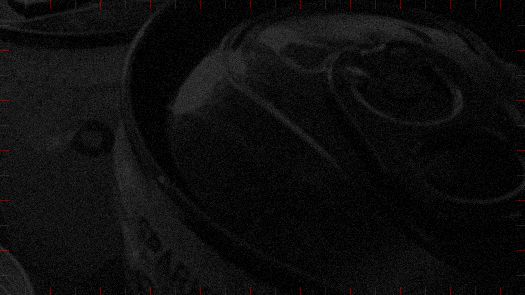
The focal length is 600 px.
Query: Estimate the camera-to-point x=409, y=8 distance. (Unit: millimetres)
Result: 91 mm
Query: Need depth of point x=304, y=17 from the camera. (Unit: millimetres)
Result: 87 mm
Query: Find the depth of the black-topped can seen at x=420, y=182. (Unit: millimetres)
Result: 65 mm
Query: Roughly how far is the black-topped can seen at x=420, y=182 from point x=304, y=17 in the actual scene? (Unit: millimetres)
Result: 33 mm
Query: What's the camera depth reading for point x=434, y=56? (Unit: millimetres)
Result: 80 mm
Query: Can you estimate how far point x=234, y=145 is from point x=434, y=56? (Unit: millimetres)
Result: 30 mm
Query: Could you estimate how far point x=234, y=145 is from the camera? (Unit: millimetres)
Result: 70 mm
